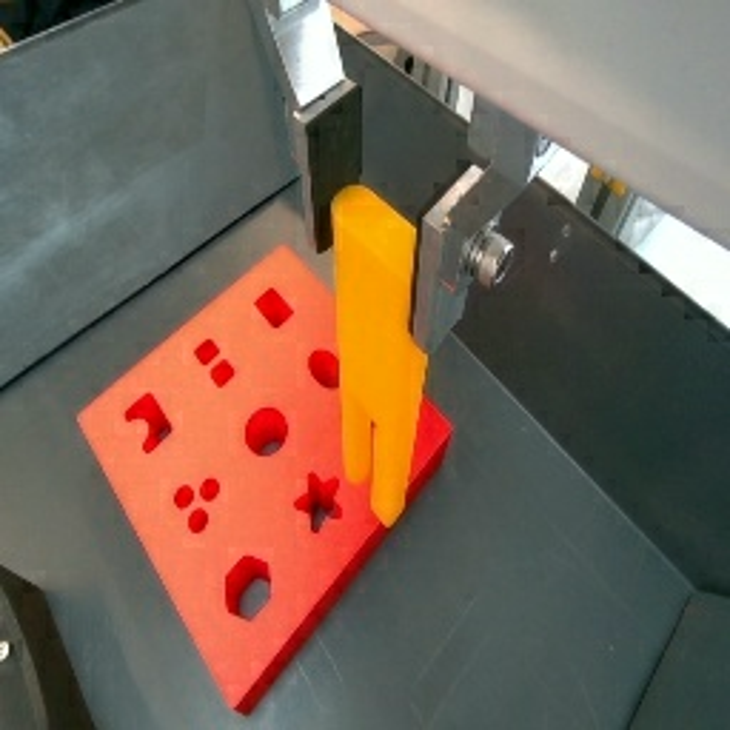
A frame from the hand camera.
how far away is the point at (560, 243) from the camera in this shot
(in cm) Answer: Roughly 37.1 cm.
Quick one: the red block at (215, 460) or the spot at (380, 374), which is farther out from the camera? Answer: The red block sits farther back.
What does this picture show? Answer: Your metal gripper fingers are around a yellow-orange pronged peg above a red board with shaped holes.
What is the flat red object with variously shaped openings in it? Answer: It is a shape-sorting board with holes for matching pegs.
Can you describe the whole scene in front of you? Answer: A red board with holes of different shapes, including a star and a circle, lies on the dark grey floor of a bin with grey walls. Your two metal gripper fingers are on either side of an upright yellow-orange peg with prongs at its lower end, above the board. Bright areas and some equipment are visible beyond the bin's wall.
